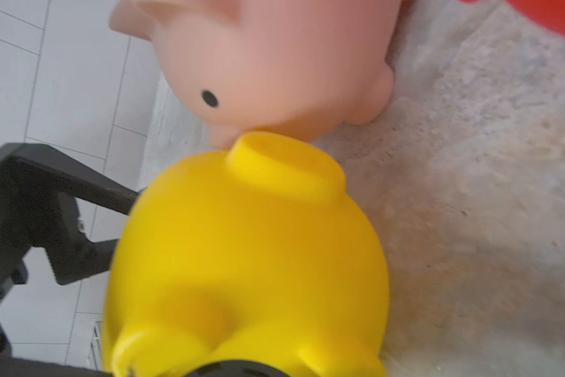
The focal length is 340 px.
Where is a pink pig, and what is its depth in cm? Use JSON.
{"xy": [262, 1], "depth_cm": 11.3}
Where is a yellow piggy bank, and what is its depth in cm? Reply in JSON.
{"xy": [249, 294], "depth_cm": 8.9}
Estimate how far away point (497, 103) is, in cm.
12.1
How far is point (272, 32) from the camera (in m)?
0.12
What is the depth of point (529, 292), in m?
0.10
